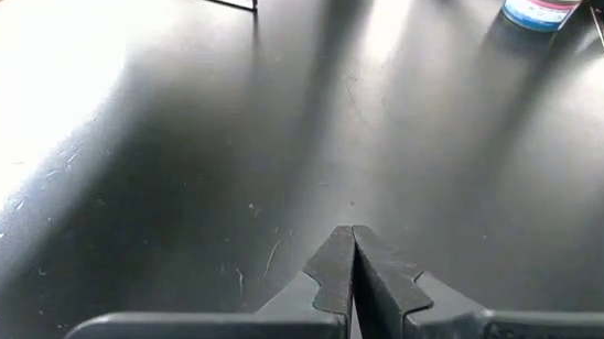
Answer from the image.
pixel (531, 336) camera depth (cm): 3.2
closer to camera (pixel (476, 154) vs pixel (147, 44)): pixel (476, 154)
real distance pixel (146, 334) to pixel (531, 336) (cm): 3.7
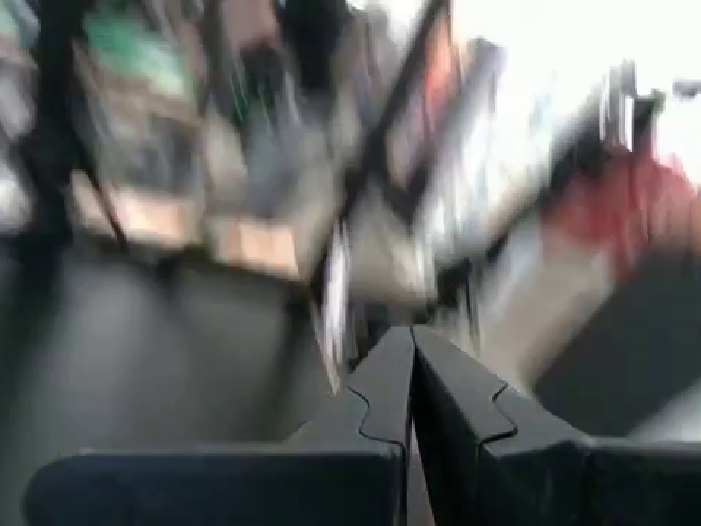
pixel (265, 370) camera depth (cm): 55.1
real distance pixel (246, 411) to pixel (173, 377) (cm): 8.1
